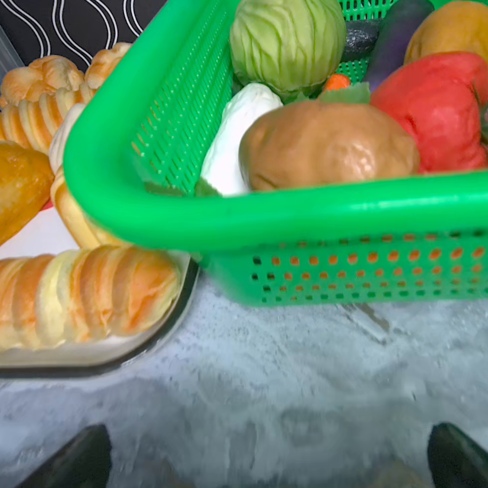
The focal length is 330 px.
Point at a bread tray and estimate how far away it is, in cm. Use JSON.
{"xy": [91, 354], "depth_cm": 16.5}
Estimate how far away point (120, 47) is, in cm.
33.6
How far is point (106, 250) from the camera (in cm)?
17.9
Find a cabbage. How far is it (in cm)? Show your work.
Pixel: (287, 31)
Endpoints: (235, 14), (341, 58)
Size in pixels = sqrt((341 - 235)**2 + (58 - 14)**2) = 115 px
Actual size ~ 9.0 cm
Distance = focal length * actual size / size in pixels = 330 * 9.0 / 115 = 25.8 cm
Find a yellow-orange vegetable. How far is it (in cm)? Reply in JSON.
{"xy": [454, 31], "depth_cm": 20.2}
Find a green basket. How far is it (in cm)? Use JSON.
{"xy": [318, 207], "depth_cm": 8.6}
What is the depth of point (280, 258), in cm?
13.0
